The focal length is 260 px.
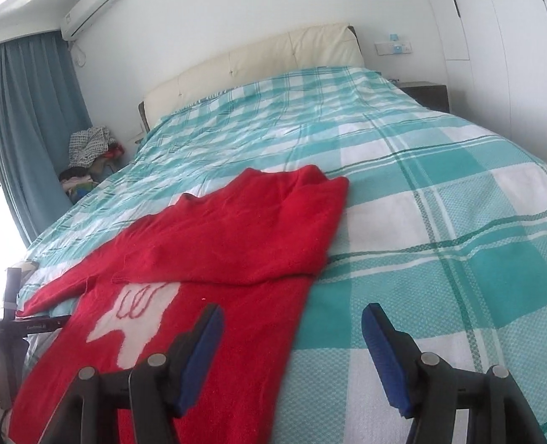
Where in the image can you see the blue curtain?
(30, 120)

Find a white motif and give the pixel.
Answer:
[136, 309]

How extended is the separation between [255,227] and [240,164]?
284 millimetres

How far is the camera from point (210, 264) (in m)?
0.263

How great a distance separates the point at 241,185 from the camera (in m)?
0.388

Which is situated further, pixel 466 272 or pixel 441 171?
pixel 441 171

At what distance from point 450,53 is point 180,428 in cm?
208.1

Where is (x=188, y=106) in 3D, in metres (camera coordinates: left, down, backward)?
(0.595, -0.808, -1.608)

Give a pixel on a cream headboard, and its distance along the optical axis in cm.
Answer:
[254,61], 145.7 cm

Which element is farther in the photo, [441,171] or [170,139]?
[170,139]

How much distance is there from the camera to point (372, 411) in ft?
0.336

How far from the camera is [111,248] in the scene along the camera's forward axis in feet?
1.383

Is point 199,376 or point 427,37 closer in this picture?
point 199,376

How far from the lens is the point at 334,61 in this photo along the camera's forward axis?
4.471 ft

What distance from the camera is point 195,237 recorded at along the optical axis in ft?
1.023

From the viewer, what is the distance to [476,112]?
1.133m

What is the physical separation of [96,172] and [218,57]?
1.497 meters

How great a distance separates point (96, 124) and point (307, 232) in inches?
112.08

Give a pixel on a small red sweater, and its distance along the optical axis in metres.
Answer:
(221, 246), 0.285 metres

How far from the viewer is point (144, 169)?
114.8cm

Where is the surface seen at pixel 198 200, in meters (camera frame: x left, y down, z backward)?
(0.124, -0.036, -0.418)
